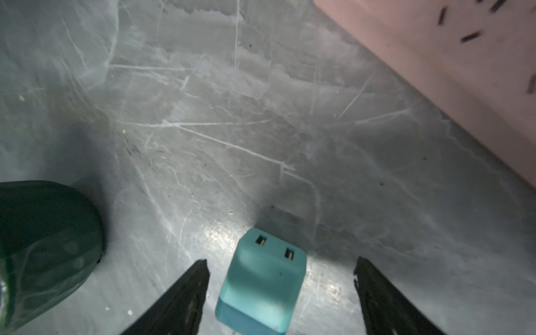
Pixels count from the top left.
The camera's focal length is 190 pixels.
Question: how much up/down does the arm need to go, in the gripper frame, to face the plug straight on
Report lengths in m. Digits only. Use signs: + is up.
Answer: -0.005

Question: Lateral offset, tool tip to the plug in m? Digits only. Positive means right.
Answer: -0.007

